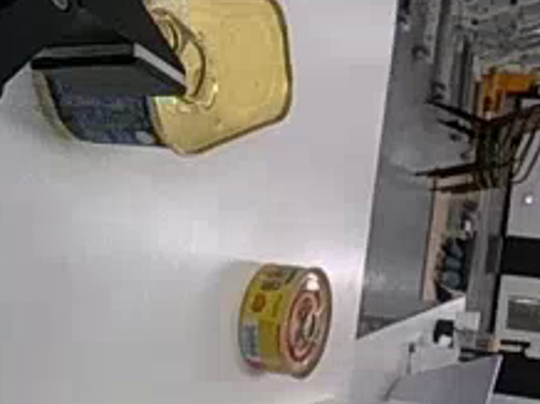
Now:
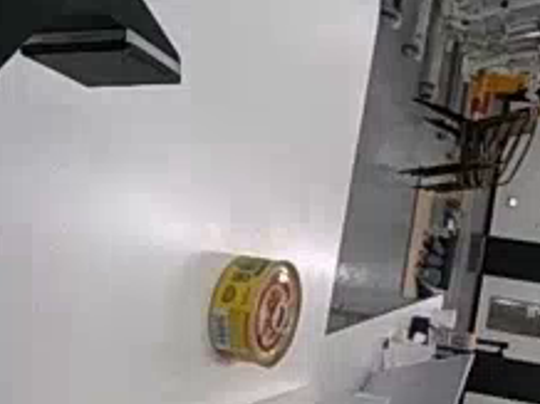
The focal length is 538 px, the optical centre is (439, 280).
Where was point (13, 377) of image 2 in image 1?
[42, 401]
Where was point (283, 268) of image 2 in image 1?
[313, 276]
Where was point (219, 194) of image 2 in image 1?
[245, 200]
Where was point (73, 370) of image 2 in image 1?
[103, 390]
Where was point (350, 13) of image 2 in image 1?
[368, 10]
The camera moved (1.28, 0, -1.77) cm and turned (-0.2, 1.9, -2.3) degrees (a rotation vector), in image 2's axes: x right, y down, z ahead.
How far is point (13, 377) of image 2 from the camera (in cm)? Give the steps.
Match in image 1: (42, 401)
Lens distortion: too large to triangulate
Depth ≈ 22.0 cm
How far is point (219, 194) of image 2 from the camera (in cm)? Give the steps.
Match in image 1: (245, 200)
Lens distortion: small
Without the rotation = (245, 200) rotated by (0.2, -1.9, 2.3) degrees = (228, 189)
Shift in x = 228 − 219 = 9 px, too small to triangulate
Depth ≈ 34.4 cm
